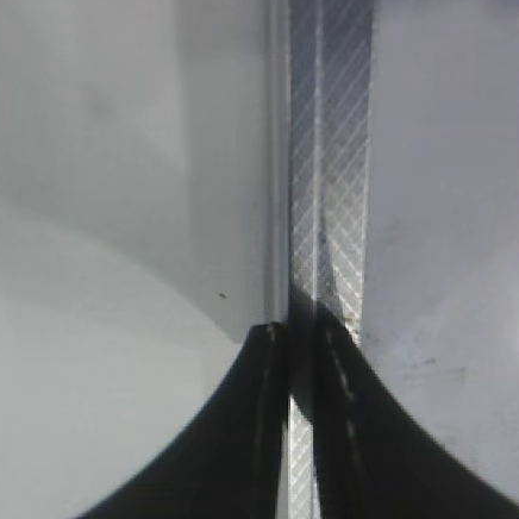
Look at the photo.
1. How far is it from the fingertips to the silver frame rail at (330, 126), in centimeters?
5.3
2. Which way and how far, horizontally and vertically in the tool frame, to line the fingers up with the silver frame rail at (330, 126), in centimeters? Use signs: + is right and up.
[0.6, 5.0]
